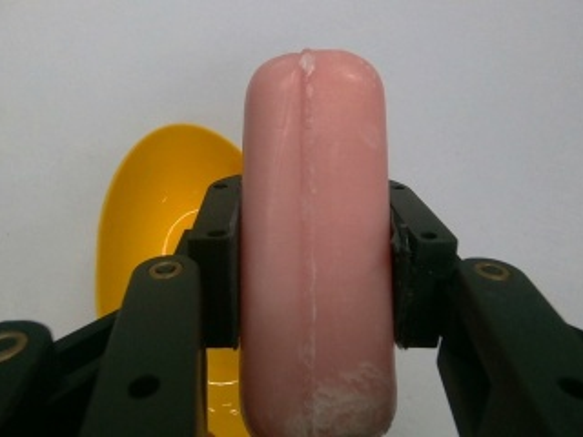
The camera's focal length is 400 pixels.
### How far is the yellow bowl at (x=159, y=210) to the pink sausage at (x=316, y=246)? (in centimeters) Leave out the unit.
11.4

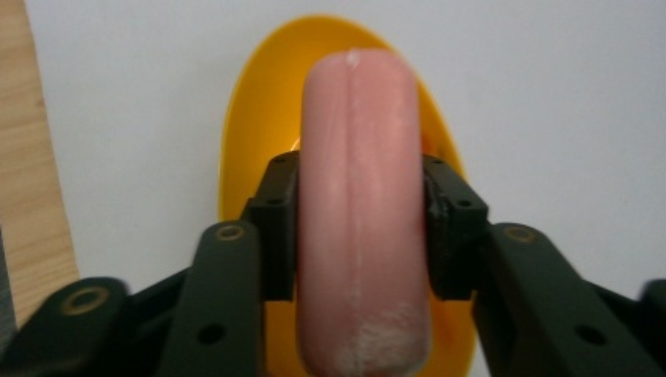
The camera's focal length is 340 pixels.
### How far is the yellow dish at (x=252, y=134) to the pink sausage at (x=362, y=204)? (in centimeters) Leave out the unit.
5.7

